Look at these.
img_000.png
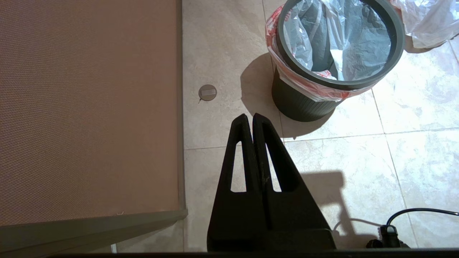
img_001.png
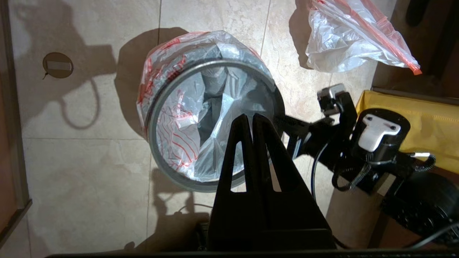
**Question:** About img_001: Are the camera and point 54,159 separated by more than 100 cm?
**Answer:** no

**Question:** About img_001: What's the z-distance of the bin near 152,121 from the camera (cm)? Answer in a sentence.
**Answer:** That's 35 cm.

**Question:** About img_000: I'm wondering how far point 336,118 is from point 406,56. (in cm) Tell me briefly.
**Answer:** Roughly 34 cm.

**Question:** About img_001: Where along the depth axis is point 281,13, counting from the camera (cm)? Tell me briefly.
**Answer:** Around 71 cm.

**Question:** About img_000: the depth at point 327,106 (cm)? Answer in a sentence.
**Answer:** That's 59 cm.

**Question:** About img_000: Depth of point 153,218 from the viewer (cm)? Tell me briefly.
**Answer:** Somewhere near 43 cm.

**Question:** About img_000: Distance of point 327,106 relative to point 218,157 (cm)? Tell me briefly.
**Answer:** Straight line: 33 cm.

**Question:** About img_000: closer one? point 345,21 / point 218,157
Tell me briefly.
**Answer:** Point 345,21, by the look of it.

